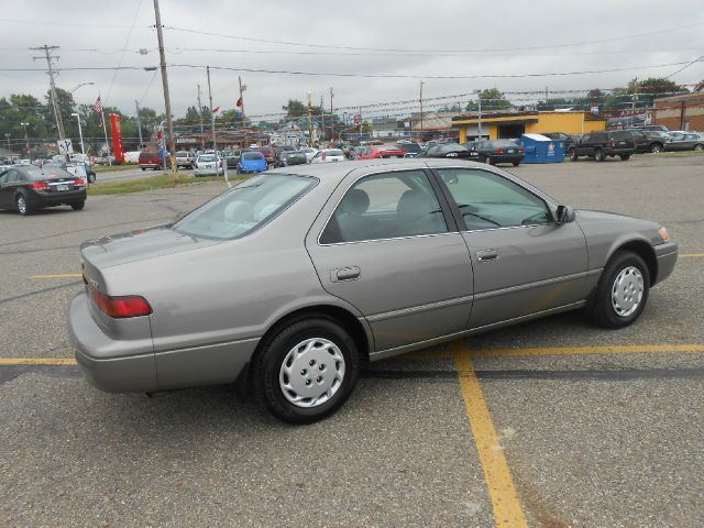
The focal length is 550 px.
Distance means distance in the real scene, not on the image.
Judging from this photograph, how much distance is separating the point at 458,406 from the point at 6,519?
2.39m

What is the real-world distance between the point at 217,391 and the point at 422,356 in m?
1.52

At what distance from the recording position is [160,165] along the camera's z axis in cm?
5181

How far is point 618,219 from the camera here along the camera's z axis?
4.48 m

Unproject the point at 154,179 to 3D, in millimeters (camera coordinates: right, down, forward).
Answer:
(-11325, -4826, 31797)

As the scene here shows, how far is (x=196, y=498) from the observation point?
2.60 metres

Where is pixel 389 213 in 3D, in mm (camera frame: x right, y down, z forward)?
(247, -325, 3602)

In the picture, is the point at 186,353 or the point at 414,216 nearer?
the point at 186,353

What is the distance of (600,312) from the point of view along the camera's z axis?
4.41m

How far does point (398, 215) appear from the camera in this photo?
11.8ft

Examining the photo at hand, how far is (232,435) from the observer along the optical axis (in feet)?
10.3

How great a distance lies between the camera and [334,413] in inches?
130

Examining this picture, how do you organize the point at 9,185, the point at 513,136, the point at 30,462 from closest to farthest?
the point at 30,462, the point at 9,185, the point at 513,136

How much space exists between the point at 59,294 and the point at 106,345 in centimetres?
414

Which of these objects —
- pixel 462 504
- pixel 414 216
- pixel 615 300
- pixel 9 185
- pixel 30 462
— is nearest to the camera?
pixel 462 504

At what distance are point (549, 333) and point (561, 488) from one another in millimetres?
2089

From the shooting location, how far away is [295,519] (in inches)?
95.9

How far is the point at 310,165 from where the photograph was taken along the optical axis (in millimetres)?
3928

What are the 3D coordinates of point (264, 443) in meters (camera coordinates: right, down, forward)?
(-0.48, 0.99, 3.04)

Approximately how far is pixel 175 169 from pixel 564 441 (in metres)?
28.7

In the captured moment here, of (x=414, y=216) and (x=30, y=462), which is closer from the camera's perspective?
(x=30, y=462)

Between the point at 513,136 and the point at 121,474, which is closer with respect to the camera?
the point at 121,474

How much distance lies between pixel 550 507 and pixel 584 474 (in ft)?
1.08
